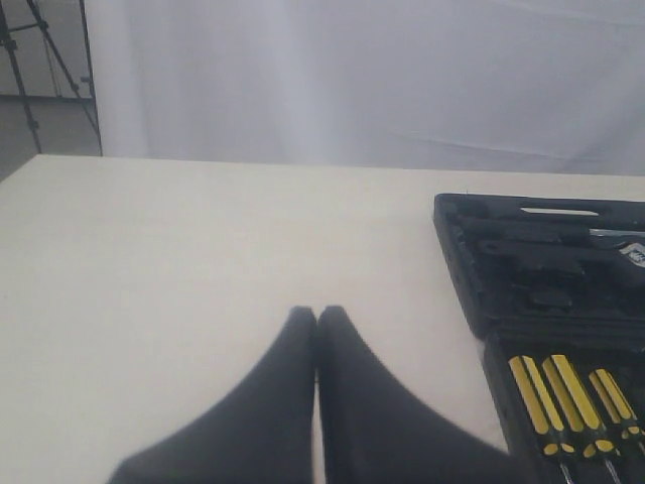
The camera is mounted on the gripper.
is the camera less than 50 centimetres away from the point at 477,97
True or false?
false
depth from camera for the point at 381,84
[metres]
roughly 0.982 metres
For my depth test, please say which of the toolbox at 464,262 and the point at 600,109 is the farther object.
the point at 600,109
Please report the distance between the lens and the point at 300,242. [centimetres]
roughly 50.5 centimetres
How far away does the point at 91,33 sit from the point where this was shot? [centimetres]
roughly 82.3 centimetres
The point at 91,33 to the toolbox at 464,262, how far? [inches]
roughly 28.3 inches
